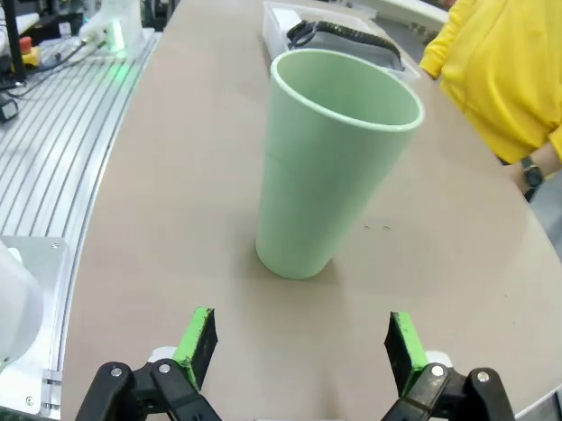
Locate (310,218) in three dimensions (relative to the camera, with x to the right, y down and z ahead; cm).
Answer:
(1.8, 0.5, 19.9)

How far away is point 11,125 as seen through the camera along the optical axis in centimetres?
51.2

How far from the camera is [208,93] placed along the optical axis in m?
0.426

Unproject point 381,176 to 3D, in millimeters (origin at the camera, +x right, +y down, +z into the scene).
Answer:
(57, -20, 178)

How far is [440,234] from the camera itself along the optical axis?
1.091 ft

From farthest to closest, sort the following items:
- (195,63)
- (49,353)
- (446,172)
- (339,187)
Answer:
(195,63) → (446,172) → (49,353) → (339,187)

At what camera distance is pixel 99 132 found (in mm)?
538

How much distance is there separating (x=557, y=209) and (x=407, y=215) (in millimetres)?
2779

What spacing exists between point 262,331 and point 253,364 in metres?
0.027

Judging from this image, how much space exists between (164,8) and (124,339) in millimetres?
2735

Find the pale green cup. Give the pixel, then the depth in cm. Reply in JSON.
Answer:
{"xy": [336, 175], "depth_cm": 16.5}

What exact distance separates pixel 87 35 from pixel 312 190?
0.878m

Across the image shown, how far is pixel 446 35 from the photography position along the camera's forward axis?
694 mm

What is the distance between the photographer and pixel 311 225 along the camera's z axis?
20.5cm

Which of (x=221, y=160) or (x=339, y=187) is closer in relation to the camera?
(x=339, y=187)

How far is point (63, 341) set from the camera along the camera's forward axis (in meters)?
0.294

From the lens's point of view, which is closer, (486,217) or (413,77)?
(486,217)

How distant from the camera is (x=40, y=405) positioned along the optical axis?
0.236 m
